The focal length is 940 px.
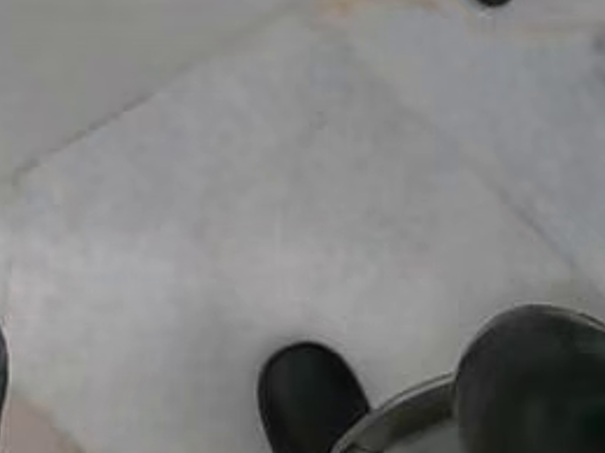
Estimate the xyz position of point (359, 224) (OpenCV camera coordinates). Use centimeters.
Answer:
(3.5, 0.1, 59.8)

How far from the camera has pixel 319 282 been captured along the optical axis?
0.591m

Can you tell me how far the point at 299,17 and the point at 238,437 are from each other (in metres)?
0.266

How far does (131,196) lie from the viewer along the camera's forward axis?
0.579 metres

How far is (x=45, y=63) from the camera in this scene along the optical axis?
577 millimetres

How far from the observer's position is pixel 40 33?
57.8 cm

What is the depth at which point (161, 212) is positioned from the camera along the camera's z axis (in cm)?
58.1

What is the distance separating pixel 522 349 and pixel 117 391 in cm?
50.0

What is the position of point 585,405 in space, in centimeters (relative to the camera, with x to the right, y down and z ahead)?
(2.4, 1.5, 8.1)

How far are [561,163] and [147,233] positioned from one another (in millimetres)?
262

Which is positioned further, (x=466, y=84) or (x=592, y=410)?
(x=466, y=84)

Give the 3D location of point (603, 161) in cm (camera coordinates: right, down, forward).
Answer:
(18.6, -3.8, 61.9)

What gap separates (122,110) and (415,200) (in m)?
0.192

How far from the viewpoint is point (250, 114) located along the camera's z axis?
59.3 cm

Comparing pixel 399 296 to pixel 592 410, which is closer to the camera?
pixel 592 410

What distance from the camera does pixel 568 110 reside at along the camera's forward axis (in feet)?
2.031

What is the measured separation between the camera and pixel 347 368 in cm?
58.1

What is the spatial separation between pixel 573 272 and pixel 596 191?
0.053 metres

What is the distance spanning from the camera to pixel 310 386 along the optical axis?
0.560 meters

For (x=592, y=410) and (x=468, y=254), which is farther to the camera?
(x=468, y=254)

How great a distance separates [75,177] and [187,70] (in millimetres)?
96
